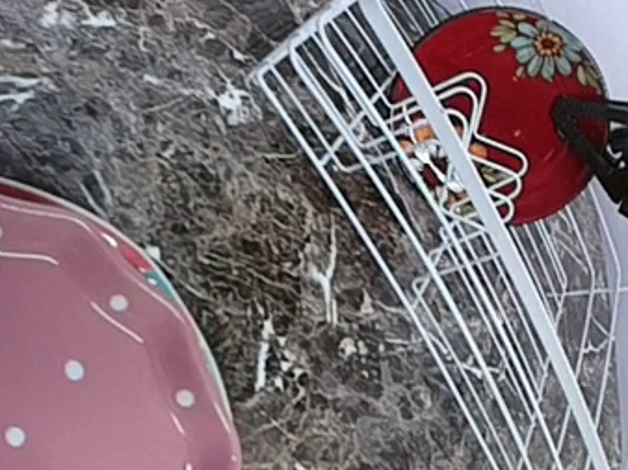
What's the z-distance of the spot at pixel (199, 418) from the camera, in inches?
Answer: 8.8 inches
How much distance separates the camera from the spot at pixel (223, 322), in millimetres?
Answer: 314 millimetres
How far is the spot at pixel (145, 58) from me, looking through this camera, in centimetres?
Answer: 31.8 centimetres
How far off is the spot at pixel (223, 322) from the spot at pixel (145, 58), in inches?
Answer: 5.6 inches
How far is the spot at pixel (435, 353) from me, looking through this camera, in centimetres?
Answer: 45.2 centimetres
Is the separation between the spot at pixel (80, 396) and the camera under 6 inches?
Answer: No
